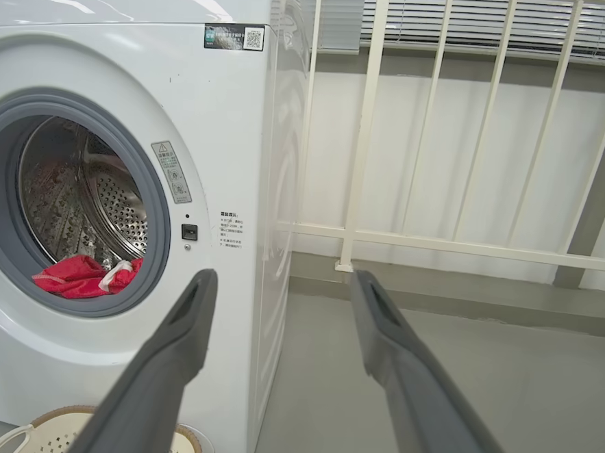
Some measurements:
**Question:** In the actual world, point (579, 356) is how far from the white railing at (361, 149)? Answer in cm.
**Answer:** ~98.6cm

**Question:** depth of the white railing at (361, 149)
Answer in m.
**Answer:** ~1.266m

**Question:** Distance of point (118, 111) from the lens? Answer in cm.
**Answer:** ~41.5cm

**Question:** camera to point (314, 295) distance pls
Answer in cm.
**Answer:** ~132.5cm

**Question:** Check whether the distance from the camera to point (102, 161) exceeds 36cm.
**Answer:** yes

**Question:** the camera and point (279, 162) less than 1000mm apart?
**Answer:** yes

